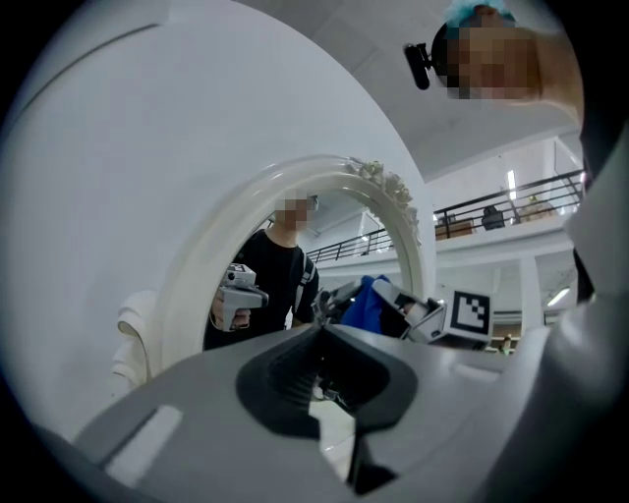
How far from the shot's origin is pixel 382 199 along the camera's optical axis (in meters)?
0.332

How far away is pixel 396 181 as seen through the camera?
12.44 inches

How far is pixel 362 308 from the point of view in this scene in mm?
247

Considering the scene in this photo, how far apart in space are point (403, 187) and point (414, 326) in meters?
0.322

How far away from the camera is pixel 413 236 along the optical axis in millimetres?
364

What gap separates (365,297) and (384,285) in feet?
0.144

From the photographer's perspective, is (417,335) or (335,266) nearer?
(417,335)

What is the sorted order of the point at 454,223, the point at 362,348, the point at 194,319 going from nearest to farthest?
1. the point at 362,348
2. the point at 194,319
3. the point at 454,223

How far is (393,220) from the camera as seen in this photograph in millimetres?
368

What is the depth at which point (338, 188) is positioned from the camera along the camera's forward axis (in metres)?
0.271

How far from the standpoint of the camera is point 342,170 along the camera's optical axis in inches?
9.66

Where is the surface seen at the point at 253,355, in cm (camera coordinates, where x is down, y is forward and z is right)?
(5.1, 6.1, -3.2)

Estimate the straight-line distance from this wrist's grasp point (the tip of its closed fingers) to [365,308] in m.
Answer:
0.159

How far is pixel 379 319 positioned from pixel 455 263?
275.6 cm

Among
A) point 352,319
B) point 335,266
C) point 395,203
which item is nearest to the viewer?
point 352,319

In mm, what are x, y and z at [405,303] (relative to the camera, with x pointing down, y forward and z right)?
(75, 192, 125)

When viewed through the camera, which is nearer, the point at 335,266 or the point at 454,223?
the point at 454,223

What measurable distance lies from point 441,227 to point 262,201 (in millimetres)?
3504

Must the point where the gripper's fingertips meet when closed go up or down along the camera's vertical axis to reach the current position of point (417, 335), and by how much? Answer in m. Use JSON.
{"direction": "down", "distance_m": 0.053}

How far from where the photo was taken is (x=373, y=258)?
134.75 inches

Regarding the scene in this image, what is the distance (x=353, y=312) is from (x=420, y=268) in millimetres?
263

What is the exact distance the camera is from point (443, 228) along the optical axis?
2458 mm

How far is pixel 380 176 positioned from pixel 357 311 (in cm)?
28.8

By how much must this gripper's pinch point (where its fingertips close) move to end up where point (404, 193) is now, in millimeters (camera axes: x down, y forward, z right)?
(-200, 219, 206)

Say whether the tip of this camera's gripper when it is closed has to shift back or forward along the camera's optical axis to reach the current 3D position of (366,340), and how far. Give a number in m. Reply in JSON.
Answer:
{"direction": "back", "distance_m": 0.032}

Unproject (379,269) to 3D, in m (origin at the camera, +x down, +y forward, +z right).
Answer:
(0.425, 3.286, 1.409)

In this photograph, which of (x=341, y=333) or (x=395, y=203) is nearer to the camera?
(x=341, y=333)
